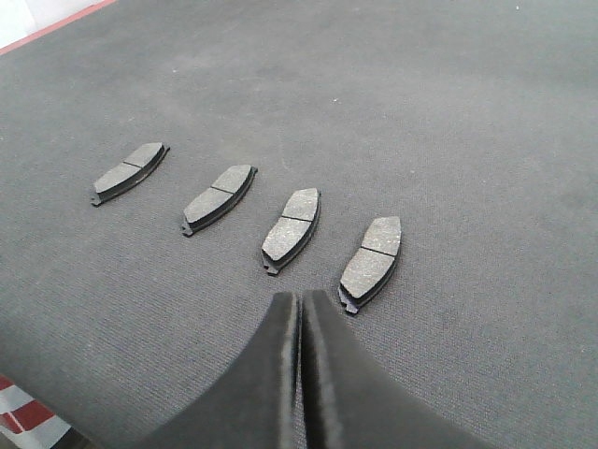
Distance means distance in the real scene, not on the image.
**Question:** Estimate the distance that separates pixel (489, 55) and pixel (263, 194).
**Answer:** about 42.3 centimetres

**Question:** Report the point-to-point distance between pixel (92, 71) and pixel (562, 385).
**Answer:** about 76.5 centimetres

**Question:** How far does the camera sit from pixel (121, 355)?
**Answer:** about 36.8 centimetres

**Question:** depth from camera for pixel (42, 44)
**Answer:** about 87.6 centimetres

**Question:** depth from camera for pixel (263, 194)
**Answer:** about 49.5 centimetres

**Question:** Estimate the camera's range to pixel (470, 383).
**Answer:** about 32.7 centimetres

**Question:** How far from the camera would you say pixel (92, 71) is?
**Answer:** about 76.4 centimetres

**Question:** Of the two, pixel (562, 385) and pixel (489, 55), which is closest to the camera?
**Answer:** pixel (562, 385)

